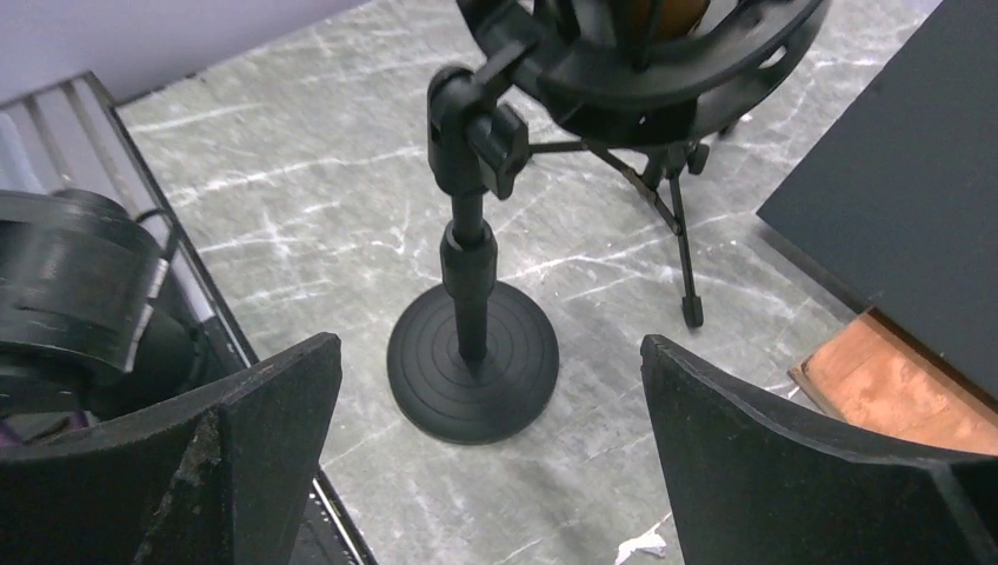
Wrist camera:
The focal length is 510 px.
<question>At what distance from the camera does the stand @ (x=474, y=378) appear?</question>
<answer>0.315 m.</answer>
<question>Please say whether the stand @ (x=474, y=378) lies to the right of the robot's hand. Return a boolean.</question>
<answer>False</answer>
